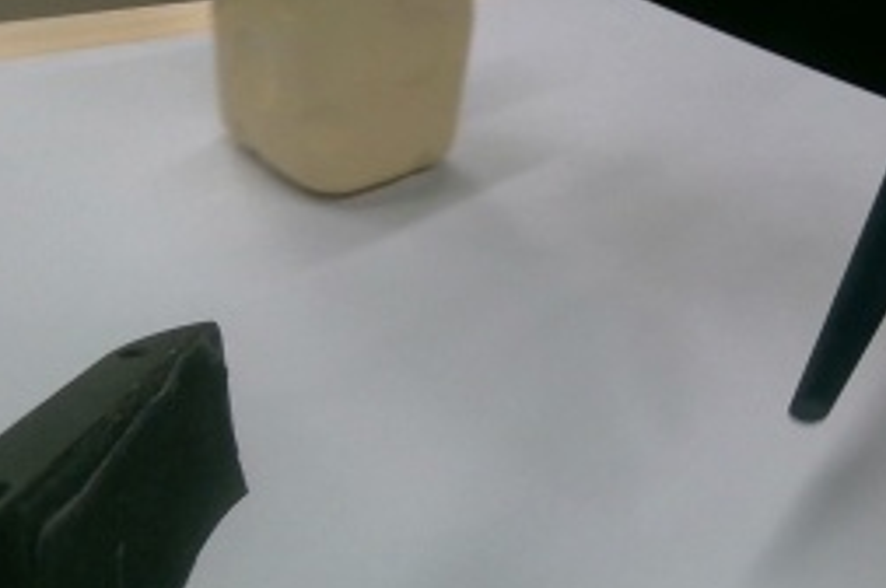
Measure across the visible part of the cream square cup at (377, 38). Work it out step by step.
True size ≈ 9.6 cm
Endpoints: (215, 38), (467, 38)
Size in the image = 467 - 215 = 252 px
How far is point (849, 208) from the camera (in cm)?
38.8
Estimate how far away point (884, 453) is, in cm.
24.9
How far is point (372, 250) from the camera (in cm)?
28.6
